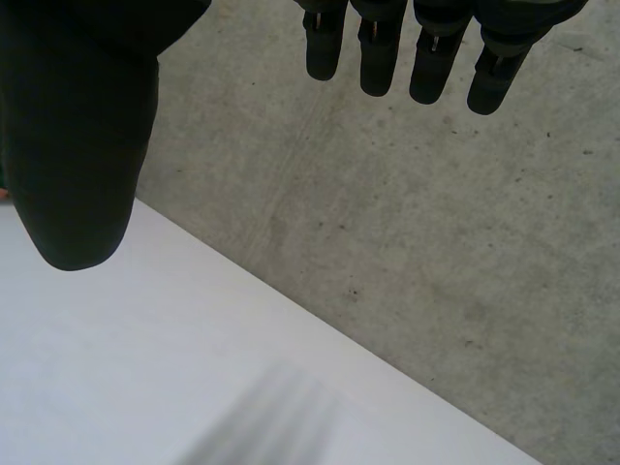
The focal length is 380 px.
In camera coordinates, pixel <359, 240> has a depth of 66.6 centimeters.
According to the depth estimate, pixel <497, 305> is 60.4 centimeters from the camera.
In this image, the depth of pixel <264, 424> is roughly 39.1 centimeters.
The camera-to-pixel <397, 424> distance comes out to 50.6 centimeters.
